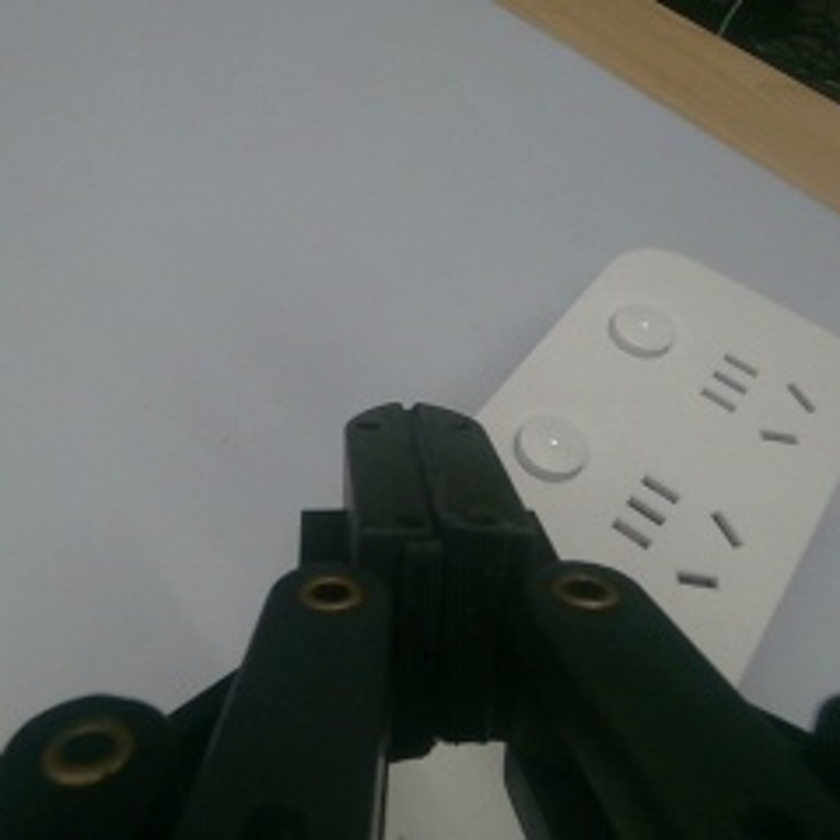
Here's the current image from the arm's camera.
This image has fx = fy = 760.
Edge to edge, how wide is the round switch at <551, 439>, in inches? approx. 0.6 in
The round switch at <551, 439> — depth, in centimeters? approx. 15.9 cm
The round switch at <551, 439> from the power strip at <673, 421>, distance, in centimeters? approx. 2.9 cm
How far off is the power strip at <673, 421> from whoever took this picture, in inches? approx. 6.5 in
